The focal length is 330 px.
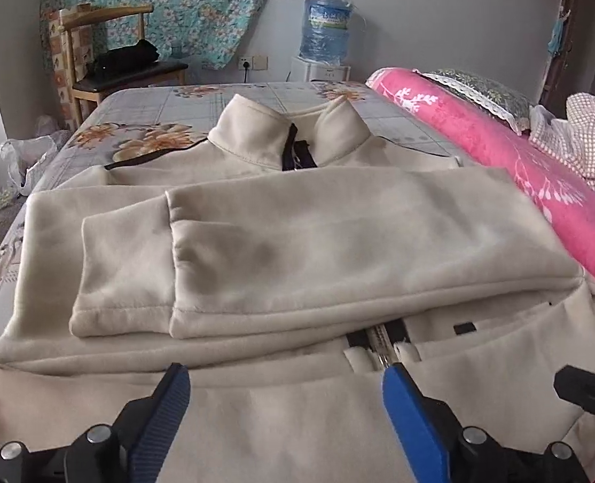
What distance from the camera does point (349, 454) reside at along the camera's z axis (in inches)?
4.82

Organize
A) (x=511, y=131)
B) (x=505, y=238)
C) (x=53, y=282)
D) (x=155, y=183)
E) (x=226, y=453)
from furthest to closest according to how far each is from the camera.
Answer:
(x=511, y=131) → (x=155, y=183) → (x=505, y=238) → (x=53, y=282) → (x=226, y=453)

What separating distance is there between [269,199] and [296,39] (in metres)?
1.815

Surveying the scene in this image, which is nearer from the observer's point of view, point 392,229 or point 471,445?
point 471,445

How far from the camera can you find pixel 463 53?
72.84 inches

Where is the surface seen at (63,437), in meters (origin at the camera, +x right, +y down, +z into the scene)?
(-0.117, 0.093, 0.110)

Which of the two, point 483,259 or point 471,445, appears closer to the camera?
point 471,445

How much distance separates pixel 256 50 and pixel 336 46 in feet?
1.471

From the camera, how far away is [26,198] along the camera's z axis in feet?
3.493

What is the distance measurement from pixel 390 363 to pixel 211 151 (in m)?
0.262

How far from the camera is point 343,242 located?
0.772 feet

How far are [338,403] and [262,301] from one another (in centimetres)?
6.8

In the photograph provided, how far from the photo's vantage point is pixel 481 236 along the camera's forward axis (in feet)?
0.824

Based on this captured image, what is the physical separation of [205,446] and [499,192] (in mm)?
364

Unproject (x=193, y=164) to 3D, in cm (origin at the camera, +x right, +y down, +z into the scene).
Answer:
(-10.2, -7.9, 31.0)

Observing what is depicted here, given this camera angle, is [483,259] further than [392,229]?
No

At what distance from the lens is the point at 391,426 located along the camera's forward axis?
0.434 feet

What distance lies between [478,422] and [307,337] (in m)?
0.108

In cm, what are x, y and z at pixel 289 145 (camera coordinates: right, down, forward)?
(-0.8, -9.9, 33.0)

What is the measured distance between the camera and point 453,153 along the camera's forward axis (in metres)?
0.422

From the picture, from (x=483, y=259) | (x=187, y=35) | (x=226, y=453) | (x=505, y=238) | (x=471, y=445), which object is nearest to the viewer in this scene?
(x=471, y=445)

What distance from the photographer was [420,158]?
1.212 ft

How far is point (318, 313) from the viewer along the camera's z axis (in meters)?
0.174
